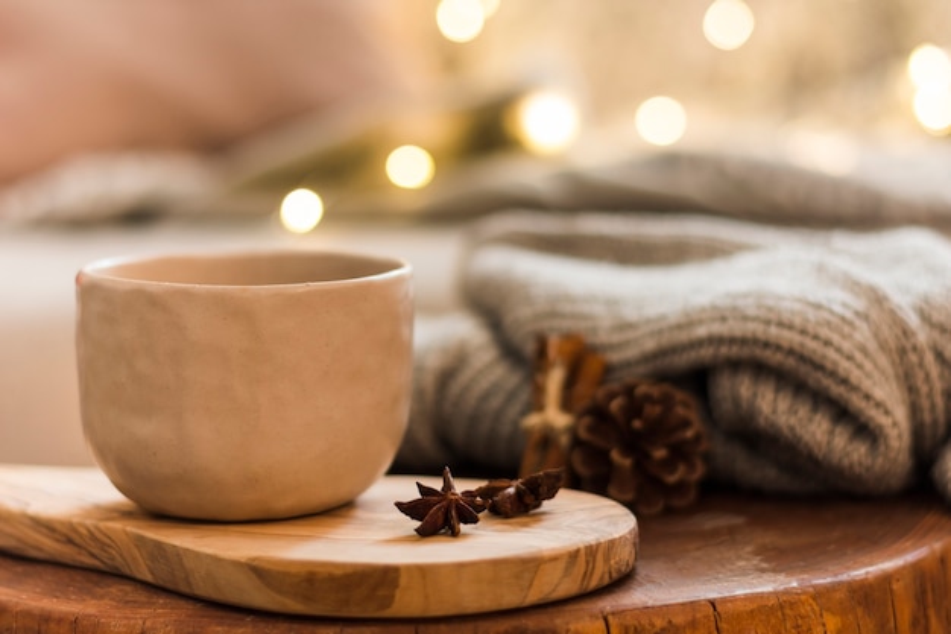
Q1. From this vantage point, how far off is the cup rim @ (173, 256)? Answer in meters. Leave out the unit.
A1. 0.570

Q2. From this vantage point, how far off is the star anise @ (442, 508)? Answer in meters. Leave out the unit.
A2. 0.517

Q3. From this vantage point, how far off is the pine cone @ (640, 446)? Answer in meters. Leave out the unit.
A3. 0.576

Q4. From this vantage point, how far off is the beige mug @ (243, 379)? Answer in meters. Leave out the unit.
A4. 0.512

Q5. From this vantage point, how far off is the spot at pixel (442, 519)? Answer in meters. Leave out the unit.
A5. 0.515

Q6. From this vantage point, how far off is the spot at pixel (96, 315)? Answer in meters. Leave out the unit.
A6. 0.525

